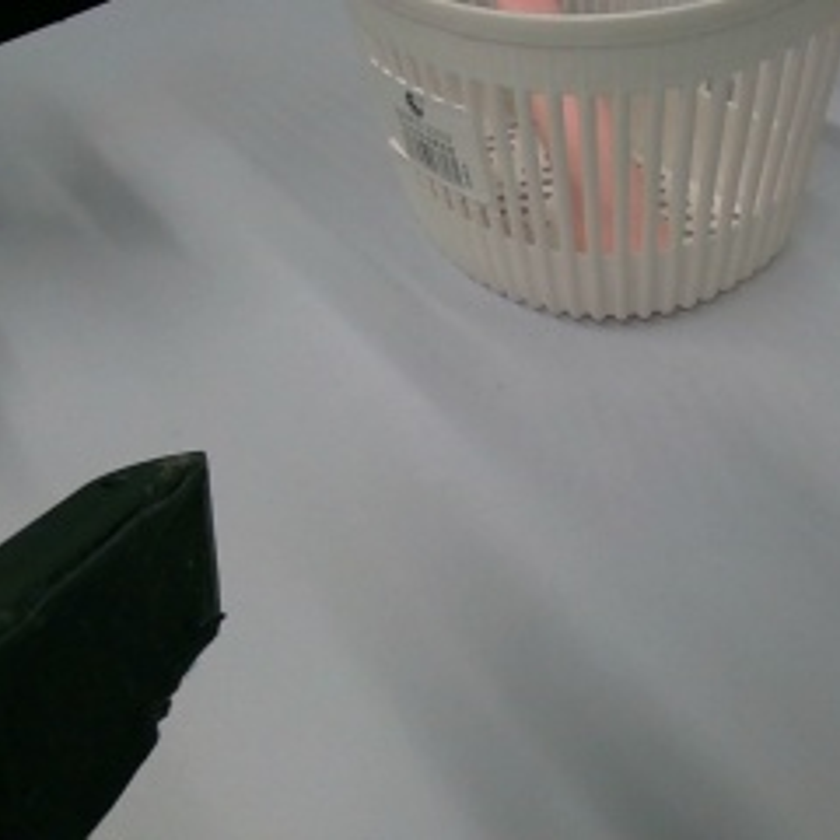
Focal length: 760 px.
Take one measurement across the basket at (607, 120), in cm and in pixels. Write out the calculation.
Physical size: about 12.8 cm
Edge pixels: (393, 159), (810, 159)
Apparent size = 810 - 393 = 417 px
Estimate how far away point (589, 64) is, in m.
0.174
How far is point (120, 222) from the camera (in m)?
0.322
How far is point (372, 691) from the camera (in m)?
0.185
